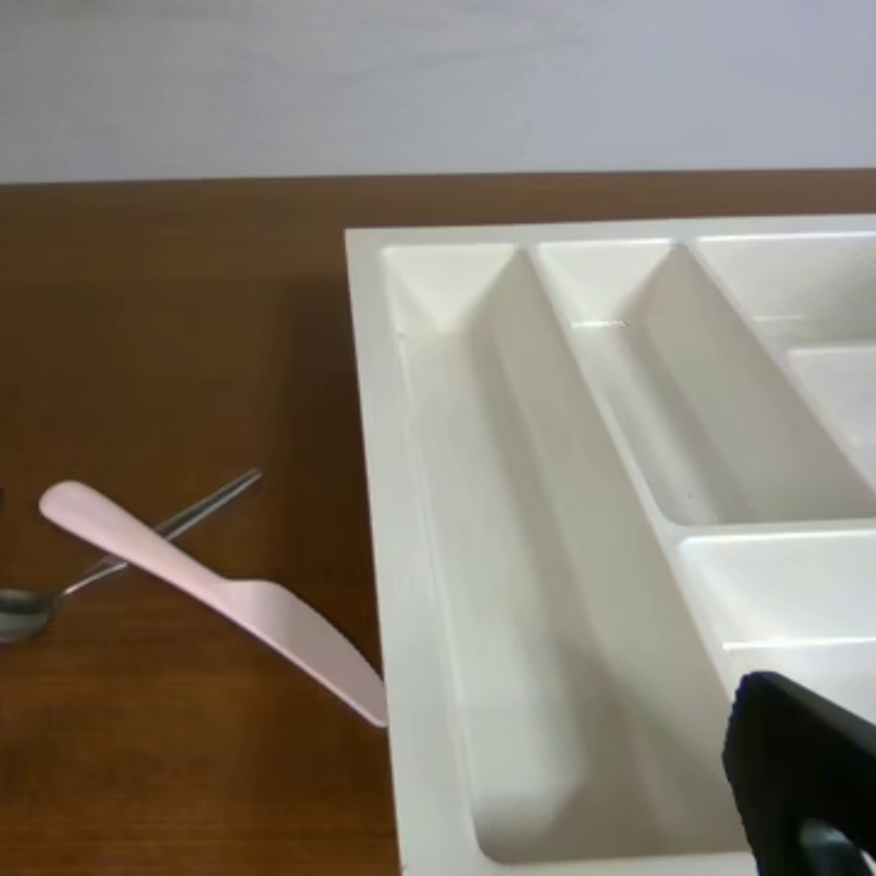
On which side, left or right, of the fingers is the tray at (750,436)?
Right.
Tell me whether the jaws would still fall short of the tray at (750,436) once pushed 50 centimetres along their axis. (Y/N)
N.
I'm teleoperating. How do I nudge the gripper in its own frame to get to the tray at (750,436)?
16.7 centimetres to the right, 7.5 centimetres down and 23.3 centimetres forward.
